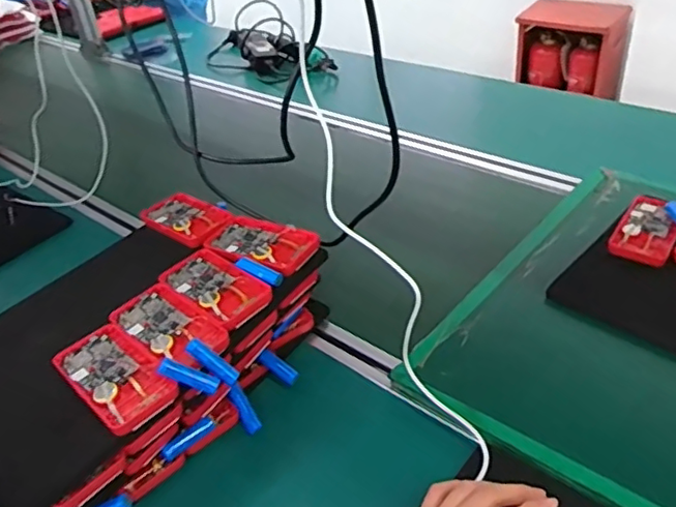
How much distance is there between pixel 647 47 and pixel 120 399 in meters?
1.978

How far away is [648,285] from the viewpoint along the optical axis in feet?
2.192

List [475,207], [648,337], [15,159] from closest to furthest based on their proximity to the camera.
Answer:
[648,337]
[475,207]
[15,159]

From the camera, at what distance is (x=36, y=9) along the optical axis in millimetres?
1753

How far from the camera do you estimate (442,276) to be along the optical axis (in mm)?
906

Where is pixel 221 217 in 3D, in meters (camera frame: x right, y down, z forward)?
(-0.137, -0.042, 0.709)

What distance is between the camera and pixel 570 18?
7.063ft

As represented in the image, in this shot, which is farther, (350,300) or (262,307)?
(350,300)

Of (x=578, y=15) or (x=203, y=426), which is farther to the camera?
(x=578, y=15)

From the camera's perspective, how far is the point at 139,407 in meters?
0.495

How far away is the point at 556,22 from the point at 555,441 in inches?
79.19

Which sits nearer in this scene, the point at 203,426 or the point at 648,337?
the point at 203,426

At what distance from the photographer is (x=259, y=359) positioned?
621mm

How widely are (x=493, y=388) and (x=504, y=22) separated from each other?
2.243m

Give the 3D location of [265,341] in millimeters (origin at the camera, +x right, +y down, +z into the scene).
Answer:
(-74, 90, 616)

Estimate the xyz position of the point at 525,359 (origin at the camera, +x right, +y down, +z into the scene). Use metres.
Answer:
(0.192, 0.109, 0.621)

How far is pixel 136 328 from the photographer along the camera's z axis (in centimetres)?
56.9

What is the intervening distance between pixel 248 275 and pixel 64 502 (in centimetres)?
25.1

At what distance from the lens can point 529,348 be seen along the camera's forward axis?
0.629 metres

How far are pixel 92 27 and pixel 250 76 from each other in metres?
0.520

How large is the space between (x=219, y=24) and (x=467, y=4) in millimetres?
1358

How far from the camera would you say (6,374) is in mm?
557

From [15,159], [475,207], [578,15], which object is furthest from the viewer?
[578,15]
